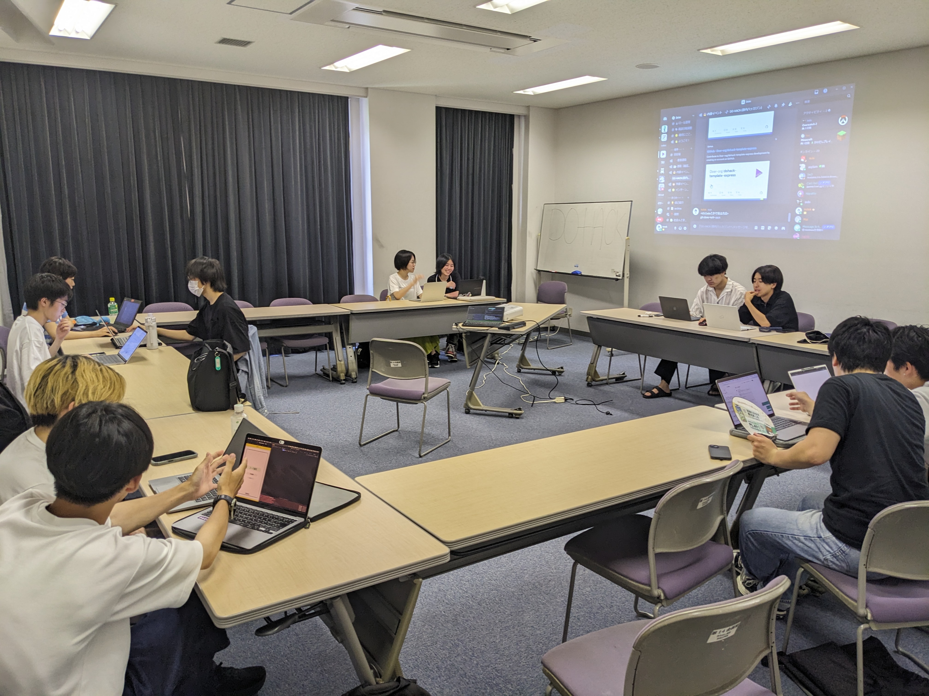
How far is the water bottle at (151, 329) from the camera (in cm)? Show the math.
Edges: (150, 313), (153, 349)
True size parallel to the image plane ~ 23.9 cm
Apparent size = sqrt((153 - 150)**2 + (349 - 313)**2) = 36 px
Focal length ~ 720 px
Distance = focal length * true size / apparent size = 720 * 23.9 / 36 = 478.0 cm
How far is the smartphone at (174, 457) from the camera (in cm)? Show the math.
Edges: (150, 462), (197, 453)
True size parallel to the image plane ~ 17.5 cm
Apparent size = sqrt((197 - 150)**2 + (462 - 453)**2) = 48 px
Distance = focal length * true size / apparent size = 720 * 17.5 / 48 = 262.5 cm
